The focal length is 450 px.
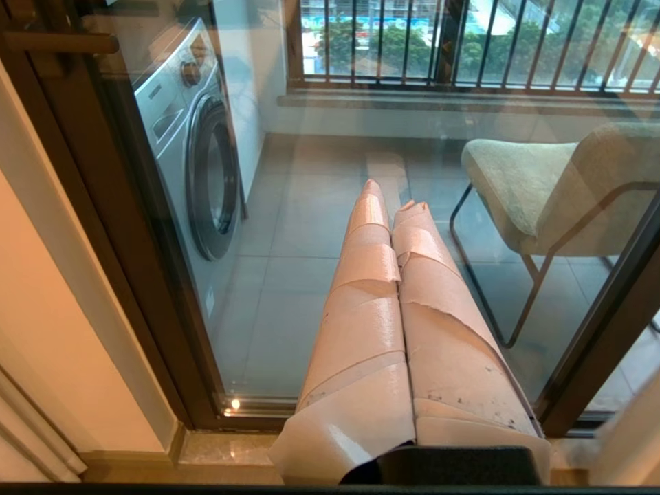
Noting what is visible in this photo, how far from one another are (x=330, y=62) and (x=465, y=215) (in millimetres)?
321

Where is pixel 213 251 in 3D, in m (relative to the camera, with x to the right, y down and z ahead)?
(-0.204, 0.008, 0.798)

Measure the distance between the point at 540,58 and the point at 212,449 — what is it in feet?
3.607

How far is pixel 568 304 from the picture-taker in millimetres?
827

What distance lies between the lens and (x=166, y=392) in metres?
1.012

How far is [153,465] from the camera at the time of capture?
1.094 m

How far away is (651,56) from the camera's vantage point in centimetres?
52.3

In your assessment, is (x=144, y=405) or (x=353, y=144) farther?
(x=144, y=405)

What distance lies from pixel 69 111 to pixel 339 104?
34.4cm

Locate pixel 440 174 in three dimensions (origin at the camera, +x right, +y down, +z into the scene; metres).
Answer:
(0.169, -0.110, 0.670)

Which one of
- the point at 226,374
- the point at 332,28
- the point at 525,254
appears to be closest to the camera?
the point at 332,28

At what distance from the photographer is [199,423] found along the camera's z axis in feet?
3.679

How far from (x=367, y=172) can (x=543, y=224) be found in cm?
30.2

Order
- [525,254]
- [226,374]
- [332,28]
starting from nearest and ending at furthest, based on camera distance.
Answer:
[332,28] → [525,254] → [226,374]

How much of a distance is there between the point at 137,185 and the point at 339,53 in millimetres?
343

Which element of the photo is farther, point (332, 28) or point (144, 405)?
point (144, 405)

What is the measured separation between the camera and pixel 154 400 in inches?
38.40

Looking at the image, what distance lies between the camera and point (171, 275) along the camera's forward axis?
783 mm

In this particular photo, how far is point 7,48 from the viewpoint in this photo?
0.512m

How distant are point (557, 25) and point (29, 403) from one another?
1098 millimetres

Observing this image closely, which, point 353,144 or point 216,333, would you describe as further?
point 216,333

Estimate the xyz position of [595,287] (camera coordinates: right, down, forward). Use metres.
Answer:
(0.488, 0.073, 0.784)

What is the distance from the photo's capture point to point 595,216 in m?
0.688
